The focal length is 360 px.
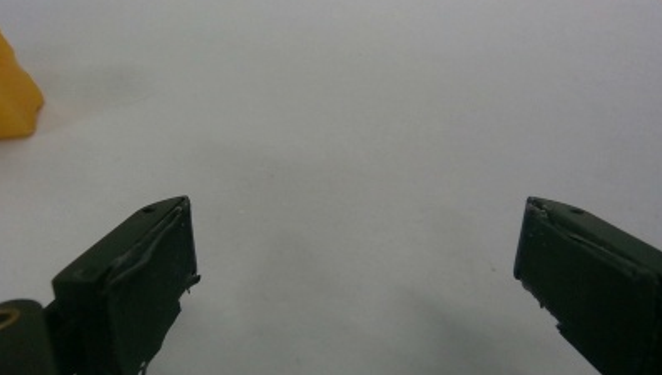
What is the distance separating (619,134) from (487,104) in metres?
0.064

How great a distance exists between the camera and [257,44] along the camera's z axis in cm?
21.3

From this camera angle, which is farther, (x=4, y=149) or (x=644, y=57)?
(x=644, y=57)

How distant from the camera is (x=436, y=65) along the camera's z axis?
0.685 feet

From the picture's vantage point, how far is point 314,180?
14.9 centimetres

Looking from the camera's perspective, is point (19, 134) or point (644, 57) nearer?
point (19, 134)

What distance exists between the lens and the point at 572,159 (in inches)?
6.56

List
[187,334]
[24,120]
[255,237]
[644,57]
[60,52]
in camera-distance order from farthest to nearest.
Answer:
[644,57] > [60,52] > [24,120] > [255,237] > [187,334]

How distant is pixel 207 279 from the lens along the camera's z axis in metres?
0.119

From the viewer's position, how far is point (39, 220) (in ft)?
0.424

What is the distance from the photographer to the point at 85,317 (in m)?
0.058

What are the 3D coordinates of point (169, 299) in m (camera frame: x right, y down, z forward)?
(-0.035, 0.024, 0.078)

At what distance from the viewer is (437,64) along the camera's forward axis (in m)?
0.210

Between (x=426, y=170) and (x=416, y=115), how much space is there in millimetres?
36

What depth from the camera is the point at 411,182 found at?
151 mm

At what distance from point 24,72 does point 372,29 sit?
18.5 cm

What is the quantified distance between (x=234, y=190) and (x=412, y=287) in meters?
0.076

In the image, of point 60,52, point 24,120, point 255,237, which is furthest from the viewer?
point 60,52

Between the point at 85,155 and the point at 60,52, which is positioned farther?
the point at 60,52

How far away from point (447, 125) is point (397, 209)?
2.32 inches

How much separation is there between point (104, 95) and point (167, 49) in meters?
0.048

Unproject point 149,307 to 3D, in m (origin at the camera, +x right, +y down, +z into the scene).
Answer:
(-0.036, 0.024, 0.070)

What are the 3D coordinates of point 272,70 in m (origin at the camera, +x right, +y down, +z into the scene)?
(-0.032, -0.063, 0.196)
